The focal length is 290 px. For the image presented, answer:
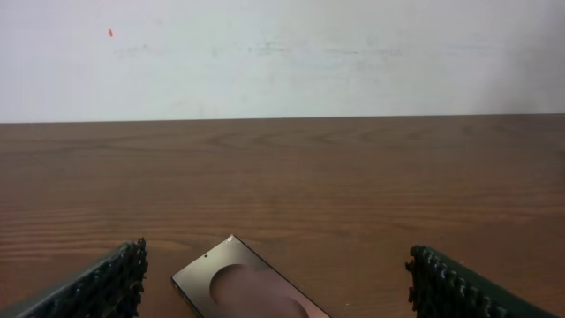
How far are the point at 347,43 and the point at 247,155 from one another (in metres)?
0.31

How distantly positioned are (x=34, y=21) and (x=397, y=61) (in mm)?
673

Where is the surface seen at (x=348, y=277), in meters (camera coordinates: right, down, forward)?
(0.064, 0.119, 0.288)

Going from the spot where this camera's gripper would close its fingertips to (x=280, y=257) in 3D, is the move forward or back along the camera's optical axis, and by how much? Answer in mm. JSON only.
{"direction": "forward", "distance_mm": 210}

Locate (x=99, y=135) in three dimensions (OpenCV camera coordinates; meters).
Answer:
(-0.335, -0.043, 0.513)

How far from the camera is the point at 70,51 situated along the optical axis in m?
0.50

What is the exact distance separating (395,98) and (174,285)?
1.938 feet

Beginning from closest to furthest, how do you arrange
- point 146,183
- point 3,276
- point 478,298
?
1. point 478,298
2. point 3,276
3. point 146,183

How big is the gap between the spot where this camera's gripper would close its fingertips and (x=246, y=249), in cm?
21.7

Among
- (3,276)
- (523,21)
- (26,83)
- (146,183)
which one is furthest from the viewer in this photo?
(523,21)

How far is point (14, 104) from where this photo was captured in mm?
524

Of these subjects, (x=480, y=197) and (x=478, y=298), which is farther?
(x=480, y=197)

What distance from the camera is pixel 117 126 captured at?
1.802ft

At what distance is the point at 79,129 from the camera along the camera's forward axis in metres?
0.53

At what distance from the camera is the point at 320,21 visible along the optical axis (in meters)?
0.55

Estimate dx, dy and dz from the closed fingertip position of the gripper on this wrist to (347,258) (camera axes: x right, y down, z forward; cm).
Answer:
(6.8, 7.3, 21.4)

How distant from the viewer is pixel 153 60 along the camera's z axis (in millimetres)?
528

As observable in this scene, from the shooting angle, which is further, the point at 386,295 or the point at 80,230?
the point at 80,230

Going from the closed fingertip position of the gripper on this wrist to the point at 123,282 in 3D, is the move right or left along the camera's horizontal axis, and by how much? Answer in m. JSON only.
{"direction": "left", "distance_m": 0.045}

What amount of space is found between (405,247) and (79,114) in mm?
612

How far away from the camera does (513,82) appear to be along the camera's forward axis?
2.273 ft

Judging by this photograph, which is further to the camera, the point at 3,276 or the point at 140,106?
the point at 140,106

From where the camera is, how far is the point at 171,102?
1.872ft

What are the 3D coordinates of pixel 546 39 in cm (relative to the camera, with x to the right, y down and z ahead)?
(59.7, -27.4, 64.8)

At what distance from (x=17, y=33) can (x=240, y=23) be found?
0.37 meters

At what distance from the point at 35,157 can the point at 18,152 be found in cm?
4.0

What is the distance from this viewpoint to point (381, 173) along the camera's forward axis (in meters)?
0.46
